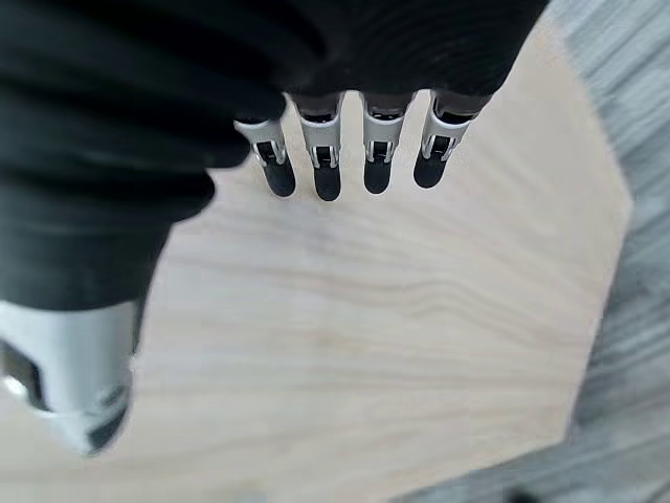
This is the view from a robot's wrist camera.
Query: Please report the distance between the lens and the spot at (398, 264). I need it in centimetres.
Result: 27.6 centimetres
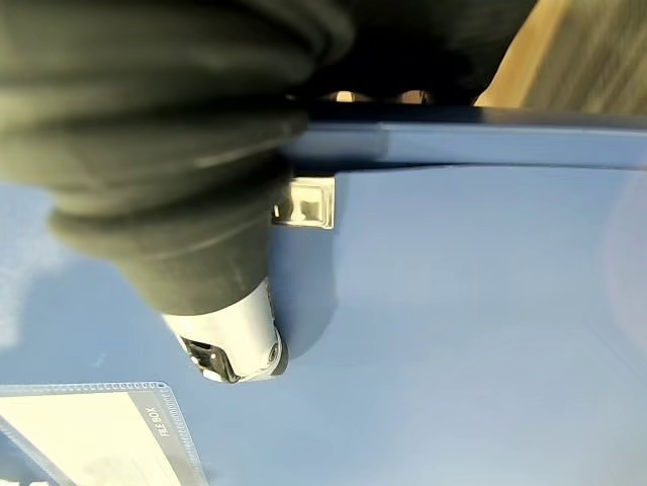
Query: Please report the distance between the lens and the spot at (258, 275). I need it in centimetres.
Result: 8.1 centimetres
